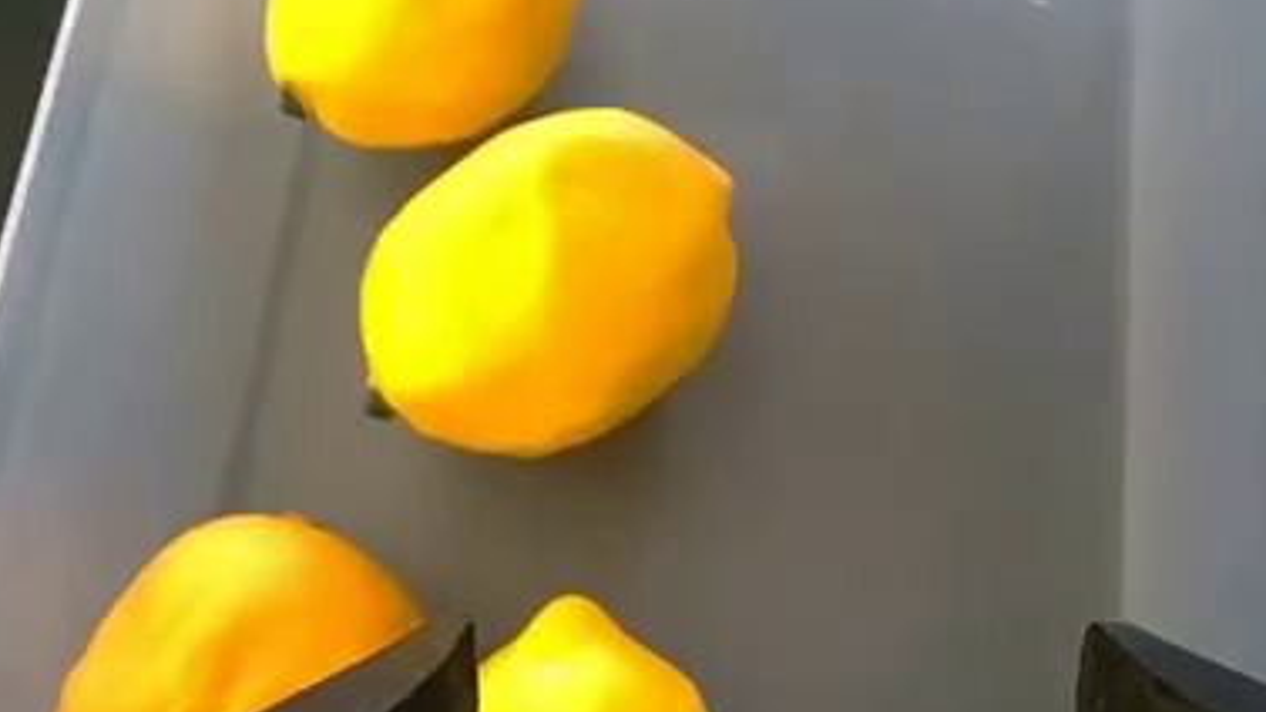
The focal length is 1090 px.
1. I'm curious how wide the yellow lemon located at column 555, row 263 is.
0.067 m
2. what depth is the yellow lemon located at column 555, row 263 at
0.166 m
